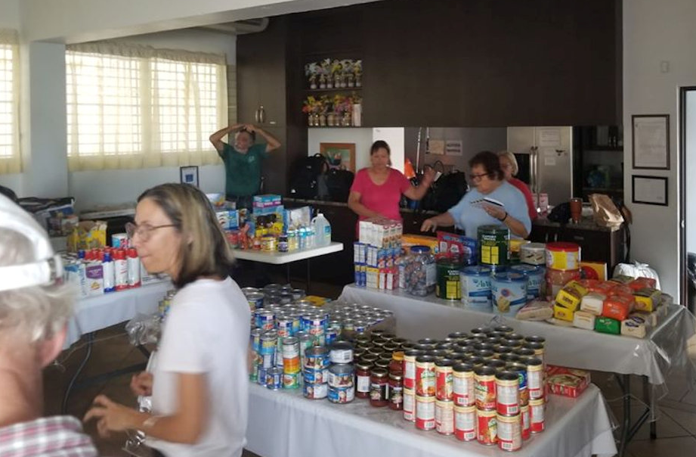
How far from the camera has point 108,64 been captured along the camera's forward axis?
747cm

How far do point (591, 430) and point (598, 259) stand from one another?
368cm

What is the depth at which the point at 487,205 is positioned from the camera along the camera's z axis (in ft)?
14.2

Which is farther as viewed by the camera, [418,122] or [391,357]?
[418,122]

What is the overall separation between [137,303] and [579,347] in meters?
2.51

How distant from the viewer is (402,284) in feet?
13.1

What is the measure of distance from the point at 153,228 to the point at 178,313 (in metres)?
0.26

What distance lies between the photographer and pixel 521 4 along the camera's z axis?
6447 millimetres

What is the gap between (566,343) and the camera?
330 cm

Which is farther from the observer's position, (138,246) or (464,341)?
(464,341)

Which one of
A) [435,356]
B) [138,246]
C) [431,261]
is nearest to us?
[138,246]

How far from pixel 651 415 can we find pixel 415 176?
4.60 m

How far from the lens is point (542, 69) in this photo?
6.40 m

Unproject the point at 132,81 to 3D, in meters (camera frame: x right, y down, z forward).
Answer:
(-2.34, -1.60, 7.70)

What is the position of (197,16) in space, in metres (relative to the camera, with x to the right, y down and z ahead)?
(-0.99, -1.40, 4.67)

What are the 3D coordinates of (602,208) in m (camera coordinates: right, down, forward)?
(2.19, -0.17, 6.05)

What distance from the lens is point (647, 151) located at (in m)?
6.18

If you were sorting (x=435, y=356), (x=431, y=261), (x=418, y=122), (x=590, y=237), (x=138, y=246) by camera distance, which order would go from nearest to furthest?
(x=138, y=246) → (x=435, y=356) → (x=431, y=261) → (x=590, y=237) → (x=418, y=122)

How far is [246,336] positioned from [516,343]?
103 cm

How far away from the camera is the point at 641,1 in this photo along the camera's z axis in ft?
19.9

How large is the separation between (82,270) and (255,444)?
67.1 inches

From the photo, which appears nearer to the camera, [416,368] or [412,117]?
[416,368]

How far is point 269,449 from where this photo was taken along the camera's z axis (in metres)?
2.81
